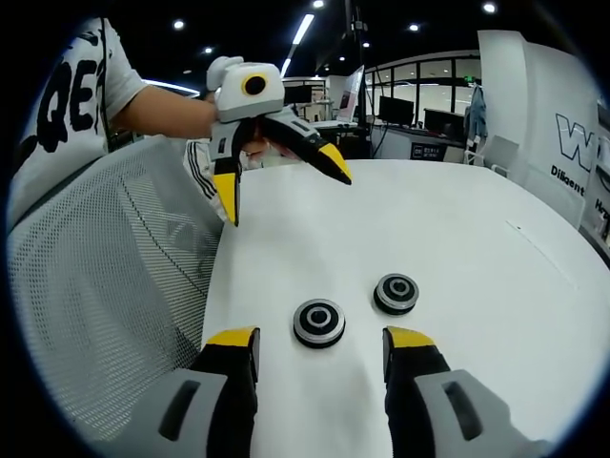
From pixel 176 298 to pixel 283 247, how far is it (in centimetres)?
15.0

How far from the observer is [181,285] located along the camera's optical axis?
18.9 centimetres

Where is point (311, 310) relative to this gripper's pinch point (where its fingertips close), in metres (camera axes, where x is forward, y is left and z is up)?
(0.034, 0.006, -0.001)

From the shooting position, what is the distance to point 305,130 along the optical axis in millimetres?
205

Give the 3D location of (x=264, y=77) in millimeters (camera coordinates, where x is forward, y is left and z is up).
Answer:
(160, 52, 163)

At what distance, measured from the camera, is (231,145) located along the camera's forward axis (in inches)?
6.91

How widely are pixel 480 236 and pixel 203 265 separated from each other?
0.444 m

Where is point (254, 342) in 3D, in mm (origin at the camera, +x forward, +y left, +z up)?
(91, 31, -56)

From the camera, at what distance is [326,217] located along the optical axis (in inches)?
12.86

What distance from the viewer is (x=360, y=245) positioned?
0.261 metres

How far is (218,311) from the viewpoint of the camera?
0.178 m

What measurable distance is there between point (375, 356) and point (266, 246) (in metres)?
0.190

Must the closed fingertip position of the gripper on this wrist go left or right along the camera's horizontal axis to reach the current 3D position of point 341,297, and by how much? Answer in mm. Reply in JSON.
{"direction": "right", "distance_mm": 24}

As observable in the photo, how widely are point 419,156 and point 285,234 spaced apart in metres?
2.026

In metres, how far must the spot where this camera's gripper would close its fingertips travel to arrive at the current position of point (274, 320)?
0.064

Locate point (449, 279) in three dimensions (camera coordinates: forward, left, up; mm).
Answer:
(199, -162, -54)

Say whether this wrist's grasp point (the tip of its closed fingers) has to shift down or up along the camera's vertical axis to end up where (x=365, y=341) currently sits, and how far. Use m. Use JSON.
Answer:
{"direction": "down", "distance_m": 0.029}

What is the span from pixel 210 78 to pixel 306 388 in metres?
0.310

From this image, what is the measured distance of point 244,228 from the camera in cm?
30.7

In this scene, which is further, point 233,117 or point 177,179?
point 177,179

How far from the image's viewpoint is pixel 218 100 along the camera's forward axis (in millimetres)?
161

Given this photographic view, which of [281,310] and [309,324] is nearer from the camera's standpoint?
[309,324]

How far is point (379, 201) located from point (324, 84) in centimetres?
524.0

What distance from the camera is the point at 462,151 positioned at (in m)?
1.654

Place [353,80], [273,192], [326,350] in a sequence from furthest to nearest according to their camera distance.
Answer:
[353,80] > [273,192] > [326,350]

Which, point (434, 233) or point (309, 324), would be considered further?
point (434, 233)

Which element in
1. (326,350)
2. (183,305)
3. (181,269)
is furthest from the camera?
(181,269)
